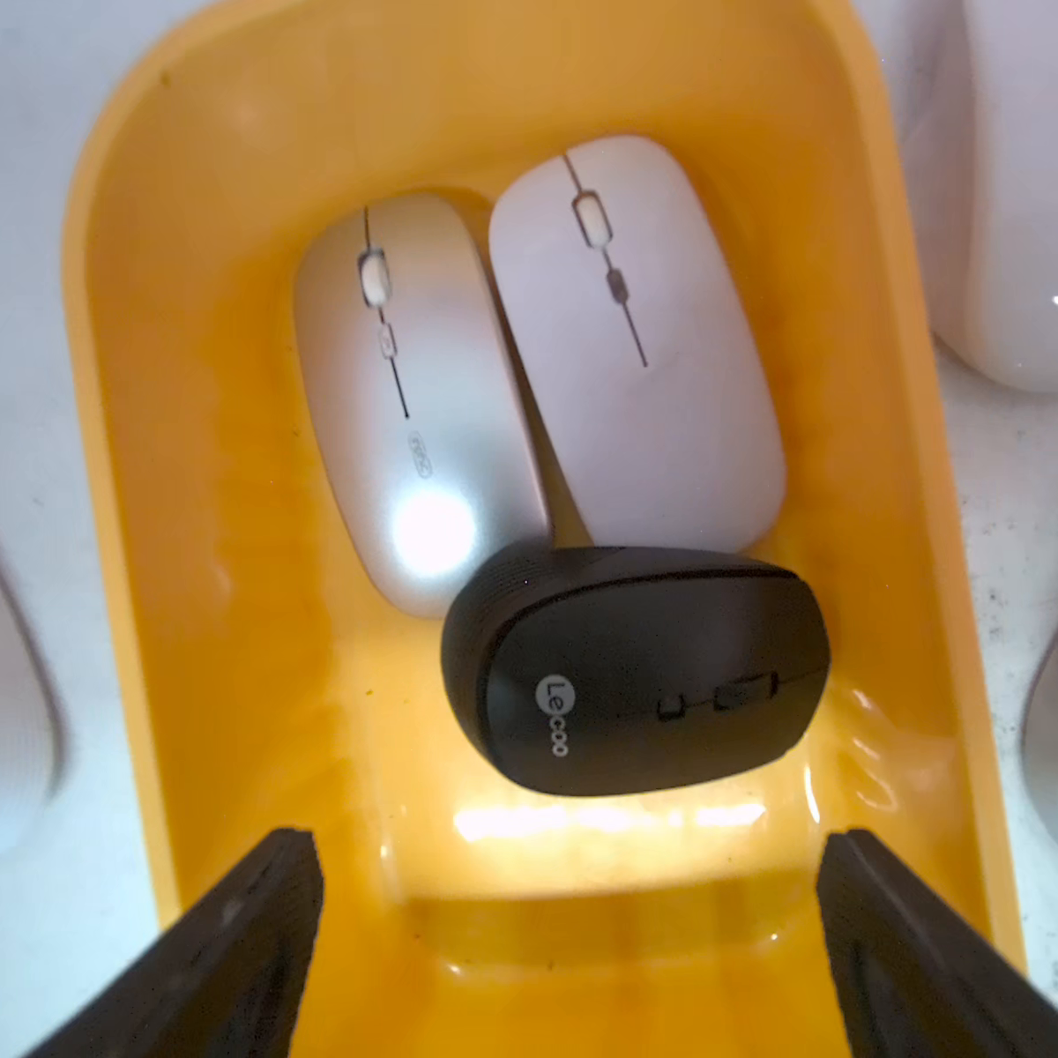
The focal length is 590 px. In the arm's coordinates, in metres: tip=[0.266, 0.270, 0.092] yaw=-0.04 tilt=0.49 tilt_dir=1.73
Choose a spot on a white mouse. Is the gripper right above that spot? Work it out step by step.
White mouse: at (634, 348)
Where the gripper would land: (611, 757)
Gap right in the image: about 0.005 m
Gap up in the image: about 0.095 m
Image right, in the arm's axes = (cos(yaw), sin(yaw)) = (cos(-0.04), sin(-0.04)) = (0.999, -0.040)
Image up, in the arm's axes = (-sin(yaw), cos(yaw)) = (0.040, 0.999)
Move = gap right * image right + gap up * image up = 0.005 * (0.999, -0.040) + 0.095 * (0.040, 0.999) = (0.009, 0.095) m
Goal = tip + move = (0.266, 0.270) + (0.009, 0.095) = (0.275, 0.365) m
Distance to move = sqrt(0.009^2 + 0.095^2) = 0.095 m
Lined up (within 0.02 m)? 0.095 >= 0.02, so no
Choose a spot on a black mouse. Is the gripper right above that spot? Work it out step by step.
Black mouse: at (634, 669)
Where the gripper would land: (611, 757)
Gap right in the image: about 0.006 m
Gap up in the image: about 0.020 m
Image right, in the arm's axes = (cos(yaw), sin(yaw)) = (cos(-0.04), sin(-0.04)) = (0.999, -0.040)
Image up, in the arm's axes = (-sin(yaw), cos(yaw)) = (0.040, 0.999)
Move = gap right * image right + gap up * image up = 0.006 * (0.999, -0.040) + 0.020 * (0.040, 0.999) = (0.007, 0.020) m
Goal = tip + move = (0.266, 0.270) + (0.007, 0.020) = (0.273, 0.290) m
Distance to move = sqrt(0.007^2 + 0.020^2) = 0.021 m
Lined up (within 0.02 m)? 0.021 >= 0.02, so no
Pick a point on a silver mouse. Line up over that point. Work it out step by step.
Silver mouse: at (403, 393)
Where the gripper would land: (611, 757)
Gap right in the image: about -0.055 m
Gap up in the image: about 0.084 m
Image right, in the arm's axes = (cos(yaw), sin(yaw)) = (cos(-0.04), sin(-0.04)) = (0.999, -0.040)
Image up, in the arm's axes = (-sin(yaw), cos(yaw)) = (0.040, 0.999)
Move = gap right * image right + gap up * image up = -0.055 * (0.999, -0.040) + 0.084 * (0.040, 0.999) = (-0.052, 0.086) m
Goal = tip + move = (0.266, 0.270) + (-0.052, 0.086) = (0.214, 0.356) m
Distance to move = sqrt((-0.052)^2 + 0.086^2) = 0.100 m
Lined up before the move (within 0.02 m)? 0.100 >= 0.02, so no
